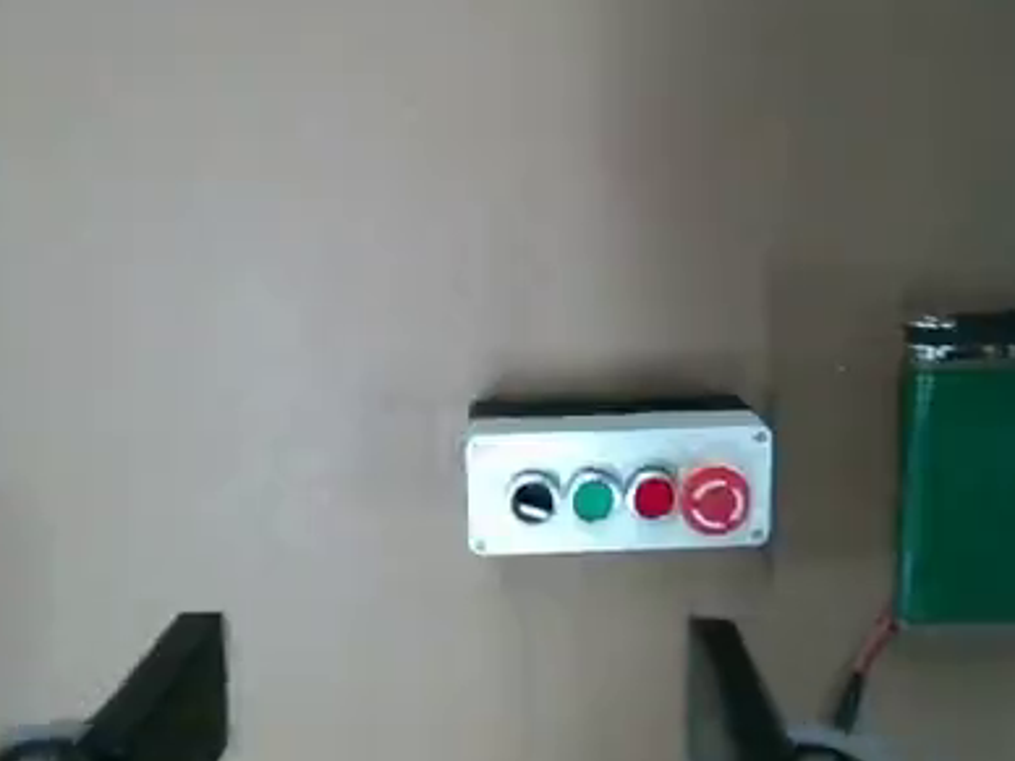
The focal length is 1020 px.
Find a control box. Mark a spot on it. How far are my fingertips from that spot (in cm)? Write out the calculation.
Where the fingertips would meet: pixel (460, 649), depth: about 15.6 cm
Control box: pixel (616, 477), depth: about 56.3 cm
Ahead = object depth - fingertip depth = 56.3 - 15.6 = 40.7 cm
Right of the fingertips: about 6.4 cm
Down from the fingertips: about 3.6 cm
Total distance = sqrt(ahead^2 + right^2 + down^2) = sqrt(40.7^2 + 6.4^2 + 3.6^2) = 41.4 cm
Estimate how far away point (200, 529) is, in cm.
63.9
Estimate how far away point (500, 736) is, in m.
0.67
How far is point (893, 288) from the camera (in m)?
0.62
